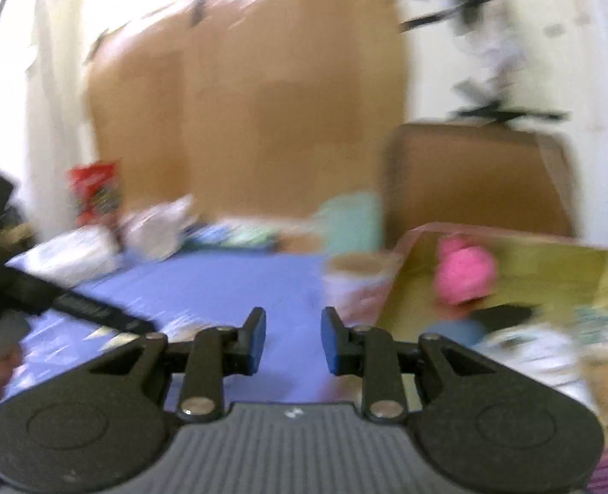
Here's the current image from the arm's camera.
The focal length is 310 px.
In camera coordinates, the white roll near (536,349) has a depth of 20.6 cm.
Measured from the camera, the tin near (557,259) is 32.7 cm away.
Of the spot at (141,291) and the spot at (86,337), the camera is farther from the spot at (141,291).
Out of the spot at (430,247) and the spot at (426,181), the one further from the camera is the spot at (426,181).
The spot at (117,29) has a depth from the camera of 56.1 cm.
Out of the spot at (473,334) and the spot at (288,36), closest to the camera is the spot at (473,334).
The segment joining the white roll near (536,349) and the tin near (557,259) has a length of 20.0 cm.
